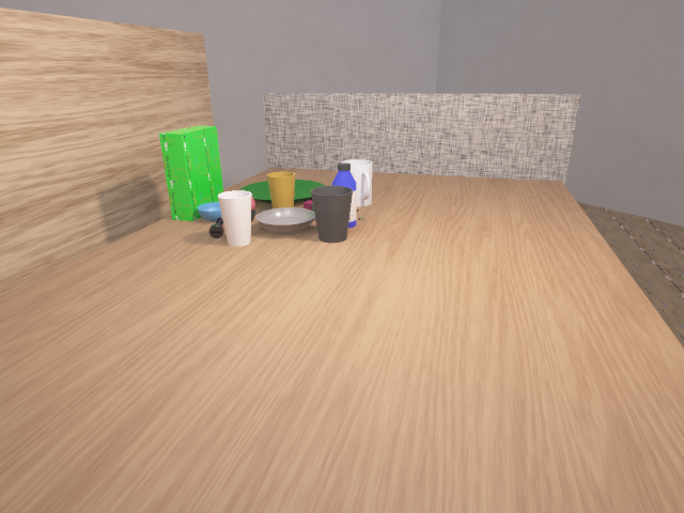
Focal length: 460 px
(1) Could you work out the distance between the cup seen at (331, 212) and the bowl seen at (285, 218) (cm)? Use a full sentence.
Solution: The cup seen at (331, 212) and the bowl seen at (285, 218) are 19.3 cm apart.
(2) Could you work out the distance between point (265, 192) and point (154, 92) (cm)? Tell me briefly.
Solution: Point (265, 192) and point (154, 92) are 48.2 cm apart.
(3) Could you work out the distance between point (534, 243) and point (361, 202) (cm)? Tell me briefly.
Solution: Point (534, 243) and point (361, 202) are 45.5 cm apart.
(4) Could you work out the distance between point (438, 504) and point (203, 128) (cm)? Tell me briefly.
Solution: Point (438, 504) and point (203, 128) are 100.9 cm apart.
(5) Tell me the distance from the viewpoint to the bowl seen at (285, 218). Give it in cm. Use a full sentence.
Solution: The bowl seen at (285, 218) is at a depth of 109.3 cm.
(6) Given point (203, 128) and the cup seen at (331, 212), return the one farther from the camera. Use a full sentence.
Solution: Ranking point (203, 128) and the cup seen at (331, 212) by depth, the farther comes out as point (203, 128).
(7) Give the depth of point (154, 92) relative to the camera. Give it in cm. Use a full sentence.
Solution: In this image, the depth of point (154, 92) is roughly 142.0 cm.
